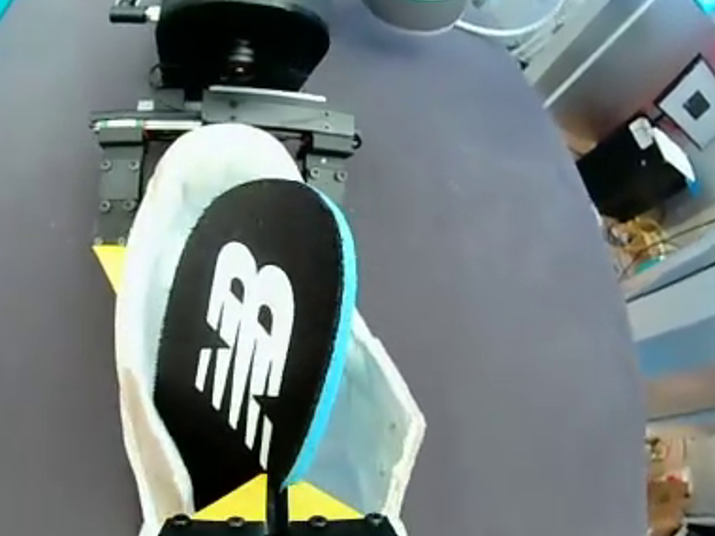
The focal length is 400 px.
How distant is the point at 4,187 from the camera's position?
0.185 metres

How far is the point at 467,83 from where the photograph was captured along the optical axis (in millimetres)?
397

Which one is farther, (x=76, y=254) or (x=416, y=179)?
(x=416, y=179)

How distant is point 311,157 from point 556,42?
6.349 ft

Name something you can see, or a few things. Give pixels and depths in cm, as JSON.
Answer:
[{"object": "white logo", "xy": [245, 326], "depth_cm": 10.4}]

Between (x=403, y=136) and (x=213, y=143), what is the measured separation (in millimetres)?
227

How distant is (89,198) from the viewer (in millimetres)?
205

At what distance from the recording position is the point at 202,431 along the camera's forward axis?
0.100m

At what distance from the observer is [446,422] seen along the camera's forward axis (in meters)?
0.236

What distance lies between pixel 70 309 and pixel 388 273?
196mm

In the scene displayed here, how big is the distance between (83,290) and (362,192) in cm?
19.2

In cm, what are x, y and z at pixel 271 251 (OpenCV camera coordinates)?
(-2.3, -0.5, 10.8)

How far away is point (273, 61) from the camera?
0.487 feet

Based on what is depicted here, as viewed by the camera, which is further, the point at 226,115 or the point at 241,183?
the point at 226,115

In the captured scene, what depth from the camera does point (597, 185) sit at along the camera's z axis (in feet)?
5.669

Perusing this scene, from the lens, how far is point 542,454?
0.843 feet

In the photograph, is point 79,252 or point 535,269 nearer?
point 79,252

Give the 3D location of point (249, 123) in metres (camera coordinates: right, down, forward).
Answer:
(-0.048, -0.069, 0.174)
